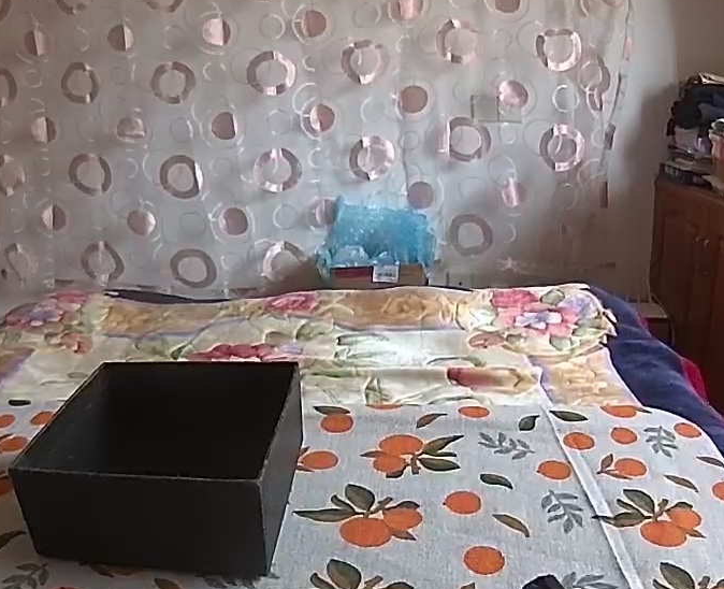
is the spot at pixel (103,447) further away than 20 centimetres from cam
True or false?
True.
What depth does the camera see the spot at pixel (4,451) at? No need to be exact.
40 centimetres.
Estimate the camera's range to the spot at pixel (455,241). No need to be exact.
222 centimetres.
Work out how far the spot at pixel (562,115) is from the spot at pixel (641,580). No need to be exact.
201 centimetres.
